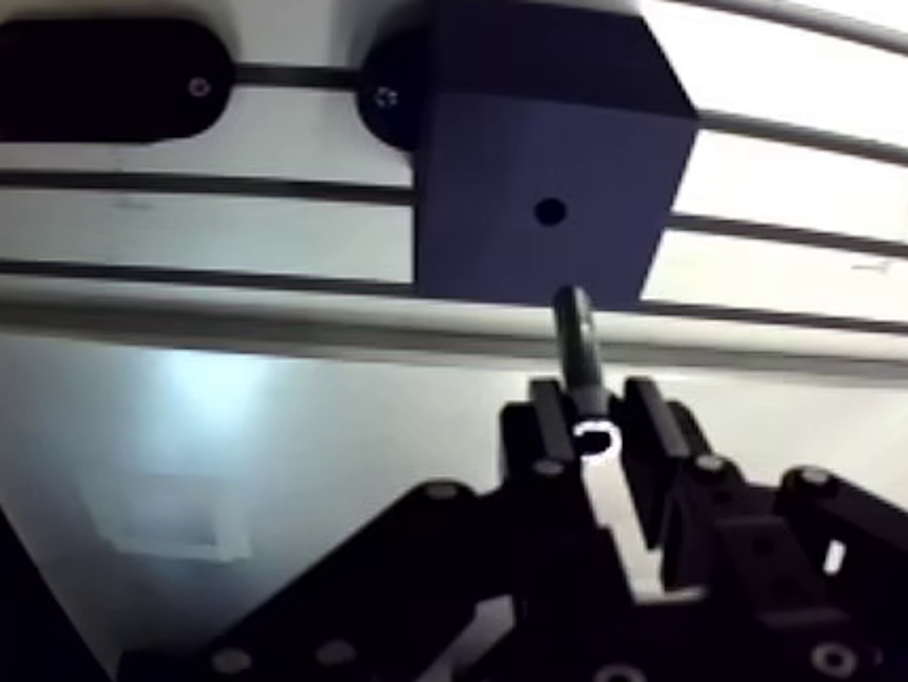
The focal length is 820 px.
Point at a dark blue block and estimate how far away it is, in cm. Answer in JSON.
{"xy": [559, 115], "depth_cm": 21.2}
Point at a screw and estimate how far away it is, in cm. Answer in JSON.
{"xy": [229, 659], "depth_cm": 9.2}
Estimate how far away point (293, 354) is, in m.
0.360
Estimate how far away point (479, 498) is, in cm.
13.3
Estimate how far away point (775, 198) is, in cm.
31.9
